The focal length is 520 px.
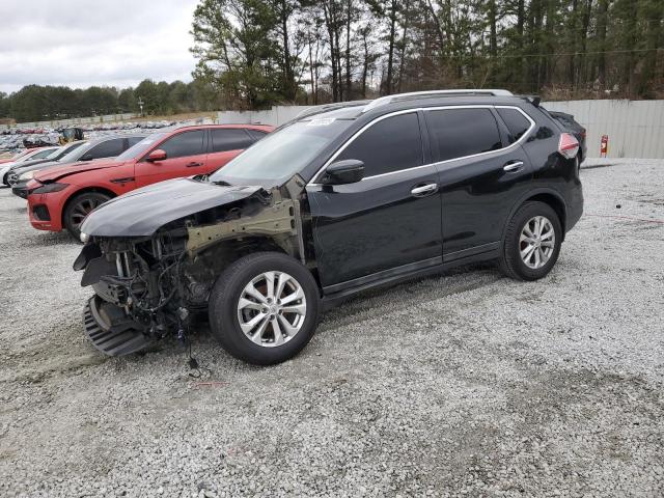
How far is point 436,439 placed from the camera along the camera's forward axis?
109 inches

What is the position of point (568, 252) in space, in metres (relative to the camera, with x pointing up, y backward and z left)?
(-0.04, -6.18, -2.79)

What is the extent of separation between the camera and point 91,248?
3.99 m

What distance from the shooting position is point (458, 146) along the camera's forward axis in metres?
4.54

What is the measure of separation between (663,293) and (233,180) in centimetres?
394

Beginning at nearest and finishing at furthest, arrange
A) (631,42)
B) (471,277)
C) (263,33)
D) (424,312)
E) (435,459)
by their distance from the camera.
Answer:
(435,459)
(424,312)
(471,277)
(631,42)
(263,33)

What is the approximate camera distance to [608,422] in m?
2.85

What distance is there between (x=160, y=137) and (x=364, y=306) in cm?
549

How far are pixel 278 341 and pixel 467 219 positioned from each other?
203 centimetres

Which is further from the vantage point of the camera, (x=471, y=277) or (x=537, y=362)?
(x=471, y=277)

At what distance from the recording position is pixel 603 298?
4.66 metres

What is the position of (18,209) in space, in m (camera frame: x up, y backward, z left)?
(1.00, -13.08, 7.84)

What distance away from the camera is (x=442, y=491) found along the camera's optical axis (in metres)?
2.41

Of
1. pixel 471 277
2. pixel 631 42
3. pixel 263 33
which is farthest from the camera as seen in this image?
pixel 263 33

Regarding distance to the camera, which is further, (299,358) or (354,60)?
(354,60)

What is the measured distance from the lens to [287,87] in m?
38.6

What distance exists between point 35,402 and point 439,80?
34.6 meters

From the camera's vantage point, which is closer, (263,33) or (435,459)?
(435,459)

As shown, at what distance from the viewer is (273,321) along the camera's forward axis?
11.7ft

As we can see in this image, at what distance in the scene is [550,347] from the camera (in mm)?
3752

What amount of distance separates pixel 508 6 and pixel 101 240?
35.9 m

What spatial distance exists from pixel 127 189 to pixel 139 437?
612cm

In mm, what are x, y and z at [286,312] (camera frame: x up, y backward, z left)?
(-440, -3611, 311)
